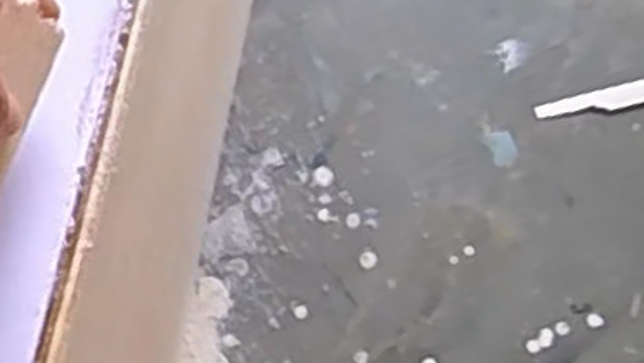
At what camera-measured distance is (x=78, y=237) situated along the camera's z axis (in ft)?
1.296

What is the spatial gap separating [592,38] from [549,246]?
227mm

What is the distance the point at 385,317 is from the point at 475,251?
0.107 meters

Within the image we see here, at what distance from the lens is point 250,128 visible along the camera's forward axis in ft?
3.538

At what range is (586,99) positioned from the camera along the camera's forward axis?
110.6 centimetres

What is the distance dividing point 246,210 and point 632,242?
1.194 feet

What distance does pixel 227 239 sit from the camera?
1.037 meters

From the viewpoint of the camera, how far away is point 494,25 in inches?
44.24

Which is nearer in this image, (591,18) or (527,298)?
(527,298)

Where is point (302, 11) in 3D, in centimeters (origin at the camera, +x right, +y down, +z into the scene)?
(-2.0, -17.2, 111.3)

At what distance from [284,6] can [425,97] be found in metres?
0.170

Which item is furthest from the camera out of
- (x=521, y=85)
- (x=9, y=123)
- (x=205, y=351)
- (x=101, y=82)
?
(x=521, y=85)

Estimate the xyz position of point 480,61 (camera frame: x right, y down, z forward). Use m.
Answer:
(0.157, -0.120, 1.110)

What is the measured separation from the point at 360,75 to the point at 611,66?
250 millimetres

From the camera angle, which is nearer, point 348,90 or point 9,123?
point 9,123

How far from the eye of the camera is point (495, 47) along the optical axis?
3.659ft

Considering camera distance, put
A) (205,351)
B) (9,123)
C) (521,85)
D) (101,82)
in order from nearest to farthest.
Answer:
(9,123), (101,82), (205,351), (521,85)

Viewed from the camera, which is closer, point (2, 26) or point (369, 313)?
point (2, 26)

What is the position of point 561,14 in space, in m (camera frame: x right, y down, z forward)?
(0.242, -0.169, 1.136)

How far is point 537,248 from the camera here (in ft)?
3.438

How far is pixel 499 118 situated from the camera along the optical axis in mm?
1092

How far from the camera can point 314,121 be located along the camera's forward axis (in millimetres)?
1077

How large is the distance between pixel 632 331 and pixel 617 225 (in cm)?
10.2
